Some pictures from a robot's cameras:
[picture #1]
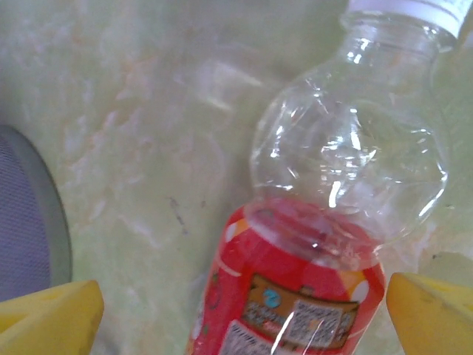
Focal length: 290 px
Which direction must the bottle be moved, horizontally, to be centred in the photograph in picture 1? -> left
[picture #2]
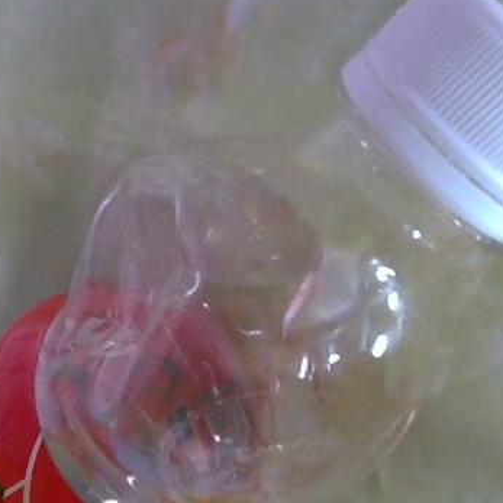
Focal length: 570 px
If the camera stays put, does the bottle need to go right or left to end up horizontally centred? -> left
